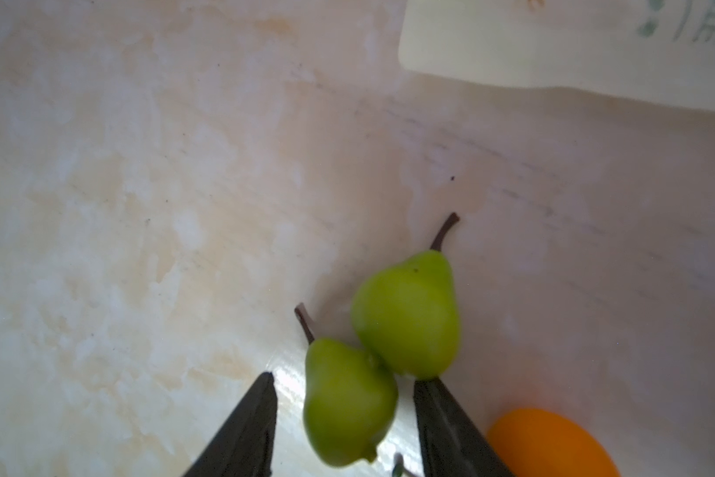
Operator: whats the distance gripper tips -> the green pear at pixel <352, 388>
Answer in mm.
Robot: 13 mm.
Operator: whats the distance gripper tips -> the white pouch
A: 128 mm
B: 81 mm
Robot: A
